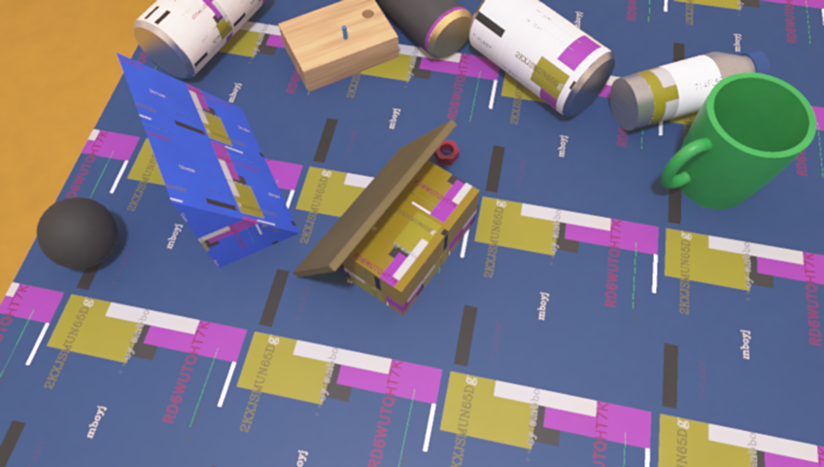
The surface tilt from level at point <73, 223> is 24°.
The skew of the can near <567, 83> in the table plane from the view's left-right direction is 47°.
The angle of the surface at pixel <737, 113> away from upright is 4°.
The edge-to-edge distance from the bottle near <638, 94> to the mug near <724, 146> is 21 mm.
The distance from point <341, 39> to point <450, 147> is 147 mm.
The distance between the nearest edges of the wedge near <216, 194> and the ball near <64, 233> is 58 mm.
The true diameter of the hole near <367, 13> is 11 mm.
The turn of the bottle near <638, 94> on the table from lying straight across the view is 18°.
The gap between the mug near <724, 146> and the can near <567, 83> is 84 mm.
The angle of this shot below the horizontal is 63°.
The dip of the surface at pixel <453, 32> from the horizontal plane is 90°.
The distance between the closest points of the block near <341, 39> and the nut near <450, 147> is 111 mm.
